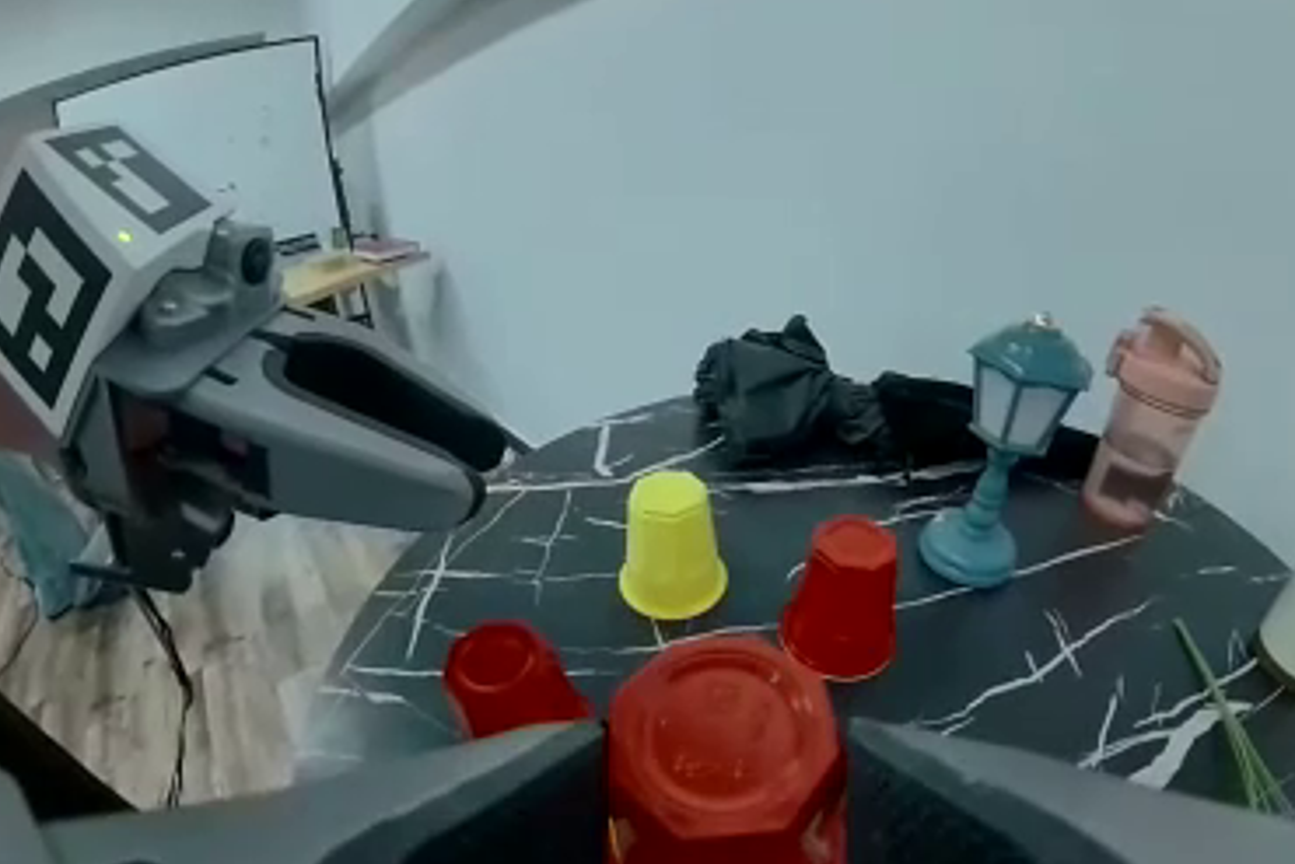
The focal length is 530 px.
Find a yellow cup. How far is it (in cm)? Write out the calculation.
Position in the image: (670, 575)
Opposite edges: (673, 473), (673, 620)
Size in pixels = 620 - 473 = 147 px
Physical size ≈ 9.7 cm
Distance from the camera = focal length * physical size / size in pixels = 530 * 9.7 / 147 = 35.0 cm
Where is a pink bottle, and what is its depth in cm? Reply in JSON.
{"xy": [1167, 369], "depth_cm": 35.7}
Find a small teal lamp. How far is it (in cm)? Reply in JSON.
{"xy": [1034, 369], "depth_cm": 28.0}
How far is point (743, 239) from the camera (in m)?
0.826
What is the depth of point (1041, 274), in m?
0.540
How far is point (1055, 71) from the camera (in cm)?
43.2
